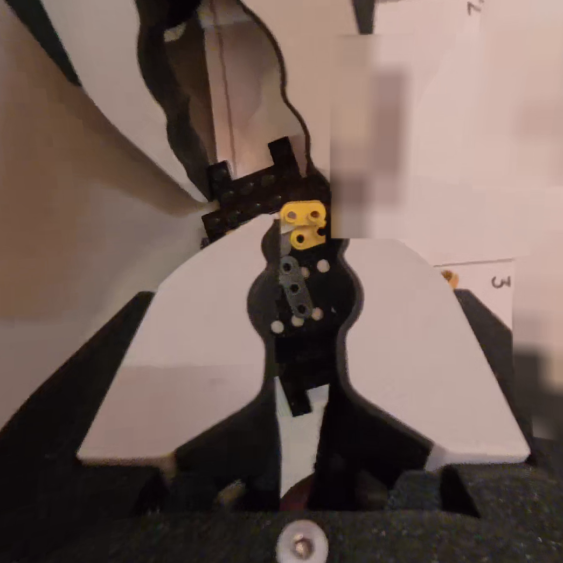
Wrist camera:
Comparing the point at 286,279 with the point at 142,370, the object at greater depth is the point at 286,279.
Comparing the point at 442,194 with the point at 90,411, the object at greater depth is the point at 442,194.
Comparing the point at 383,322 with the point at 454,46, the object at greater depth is the point at 454,46.
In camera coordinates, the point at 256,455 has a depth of 8 centimeters.
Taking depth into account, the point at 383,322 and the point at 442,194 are 9 centimeters apart.
